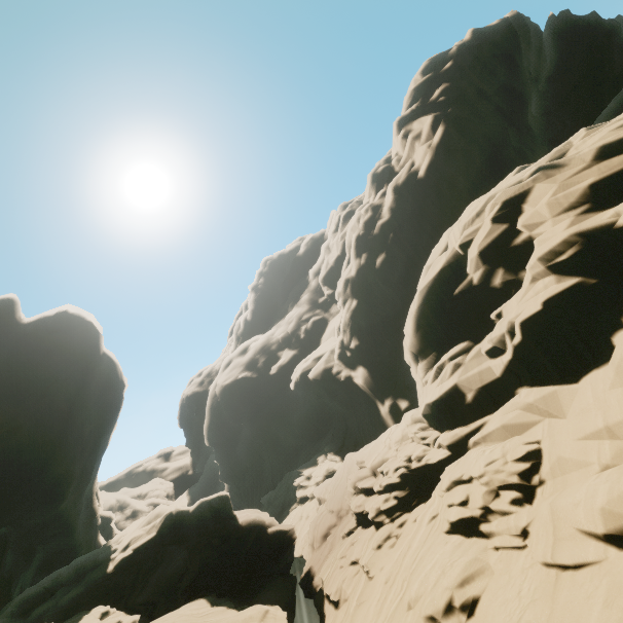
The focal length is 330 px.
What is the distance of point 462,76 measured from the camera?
36.4 metres

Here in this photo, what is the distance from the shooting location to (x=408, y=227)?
36.2 metres

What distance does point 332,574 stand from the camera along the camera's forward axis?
17637 mm

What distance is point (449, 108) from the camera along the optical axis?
111ft

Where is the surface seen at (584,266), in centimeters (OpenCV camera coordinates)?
(972, -160, 1168)

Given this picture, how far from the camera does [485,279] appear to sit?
54.9ft

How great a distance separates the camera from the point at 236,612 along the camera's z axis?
1461 cm

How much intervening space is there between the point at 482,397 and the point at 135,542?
2131 cm

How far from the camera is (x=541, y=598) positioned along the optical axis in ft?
28.2

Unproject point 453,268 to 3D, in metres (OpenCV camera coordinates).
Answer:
(8.22, -2.47, 18.93)

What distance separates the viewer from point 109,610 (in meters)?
16.0

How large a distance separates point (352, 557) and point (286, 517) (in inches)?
1011

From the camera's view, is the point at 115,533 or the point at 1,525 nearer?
the point at 1,525

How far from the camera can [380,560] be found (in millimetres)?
14982

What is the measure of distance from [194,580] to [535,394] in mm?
19454

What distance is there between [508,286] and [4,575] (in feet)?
122

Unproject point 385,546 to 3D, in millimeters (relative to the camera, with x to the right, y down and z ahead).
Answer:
(3467, 11029, 15604)

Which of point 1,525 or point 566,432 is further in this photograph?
point 1,525

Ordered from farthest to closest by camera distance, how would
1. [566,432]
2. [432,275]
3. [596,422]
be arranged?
1. [432,275]
2. [566,432]
3. [596,422]

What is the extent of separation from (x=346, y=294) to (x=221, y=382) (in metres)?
38.7

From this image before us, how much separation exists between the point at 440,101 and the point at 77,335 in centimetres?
4467

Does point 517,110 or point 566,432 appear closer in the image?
point 566,432

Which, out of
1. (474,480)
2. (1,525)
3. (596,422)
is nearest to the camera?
(596,422)
